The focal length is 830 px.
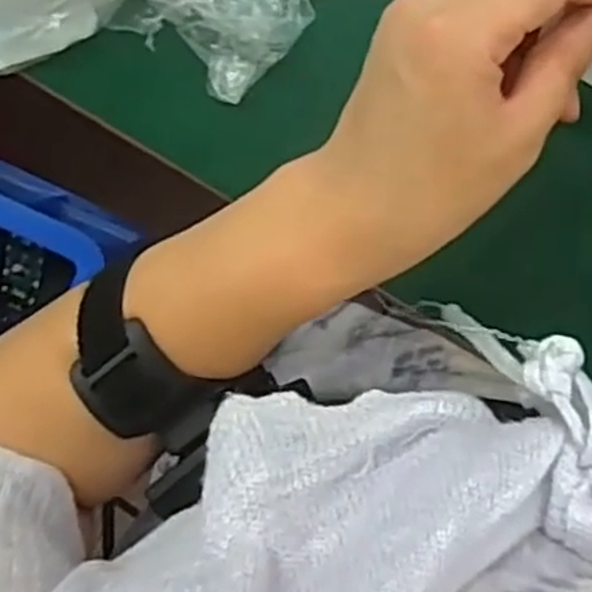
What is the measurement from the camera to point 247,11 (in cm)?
34.2

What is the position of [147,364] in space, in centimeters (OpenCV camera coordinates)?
(-5.0, 2.1, 29.8)

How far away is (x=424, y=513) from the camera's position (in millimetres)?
209

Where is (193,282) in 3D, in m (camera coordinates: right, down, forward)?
(-0.034, -0.006, 0.290)

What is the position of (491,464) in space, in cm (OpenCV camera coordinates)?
(4.9, 4.0, 21.6)

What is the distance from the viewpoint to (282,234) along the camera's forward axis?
27.1 centimetres

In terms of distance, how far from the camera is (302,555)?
0.705 feet

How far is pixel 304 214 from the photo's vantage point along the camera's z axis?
0.267 metres

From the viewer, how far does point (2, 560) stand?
267 millimetres

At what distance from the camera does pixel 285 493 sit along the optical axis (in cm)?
21.8

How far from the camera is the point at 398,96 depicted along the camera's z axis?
23.9 centimetres

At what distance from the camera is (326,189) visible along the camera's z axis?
0.263m
